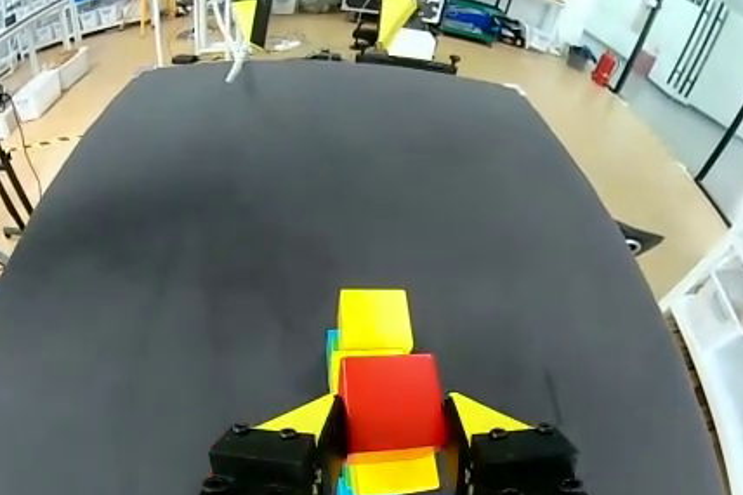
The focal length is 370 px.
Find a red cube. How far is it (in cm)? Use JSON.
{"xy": [389, 391], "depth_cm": 12.0}
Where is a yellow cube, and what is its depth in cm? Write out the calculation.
Pixel: (374, 320)
Opposite edges: (339, 321), (410, 321)
Apparent size = 410 - 339 = 71 px
Actual size: about 3.1 cm
Depth = focal length * actual size / apparent size = 370 * 3.1 / 71 = 16.2 cm
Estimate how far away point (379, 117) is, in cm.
43.0
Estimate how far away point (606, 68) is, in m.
3.398
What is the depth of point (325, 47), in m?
2.526
